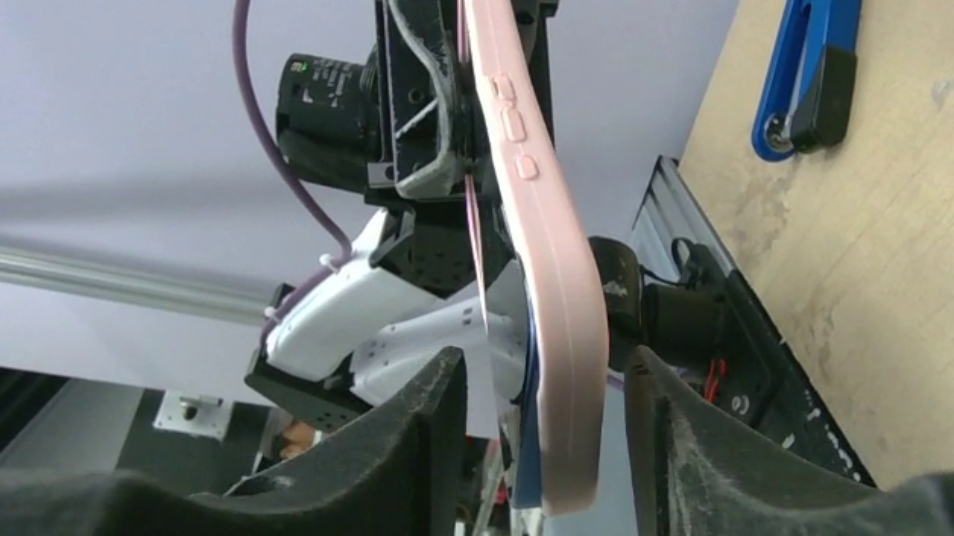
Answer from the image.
The z-distance from the camera to the pink case at (547, 234) is 121 millimetres.
